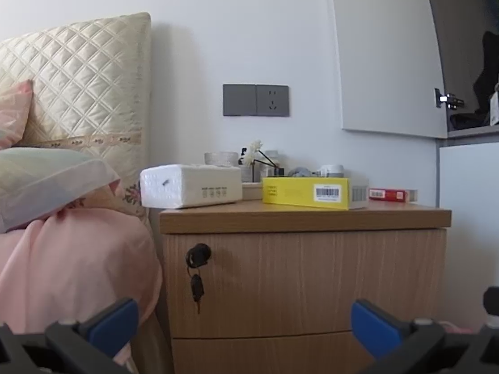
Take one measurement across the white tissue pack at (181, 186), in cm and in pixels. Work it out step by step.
Physical span ≈ 15.8 cm
Endpoints: (140, 186), (241, 186)
Apparent span = 241 − 140 = 101 px
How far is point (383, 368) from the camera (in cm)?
6.7
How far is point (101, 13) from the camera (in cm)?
74.3
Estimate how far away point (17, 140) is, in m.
0.57
